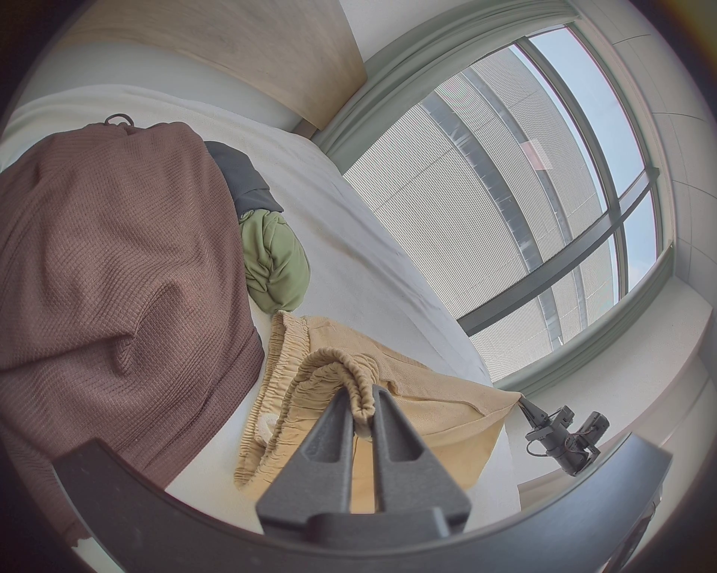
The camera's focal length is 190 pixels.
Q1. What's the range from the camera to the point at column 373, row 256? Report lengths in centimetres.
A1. Looking through the camera, the point at column 373, row 256 is about 54.0 centimetres away.

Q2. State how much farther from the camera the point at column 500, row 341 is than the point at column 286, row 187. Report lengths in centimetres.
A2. From the viewpoint, the point at column 500, row 341 is farther than the point at column 286, row 187 by approximately 93.6 centimetres.

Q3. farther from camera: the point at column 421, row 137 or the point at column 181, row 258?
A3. Between the point at column 421, row 137 and the point at column 181, row 258, the one lying at greater depth is the point at column 421, row 137.

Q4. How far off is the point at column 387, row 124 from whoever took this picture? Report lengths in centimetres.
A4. The depth of the point at column 387, row 124 is 81.4 centimetres.

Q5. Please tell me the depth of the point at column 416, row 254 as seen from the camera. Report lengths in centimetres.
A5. Seen from the camera, the point at column 416, row 254 lies at a depth of 125.2 centimetres.

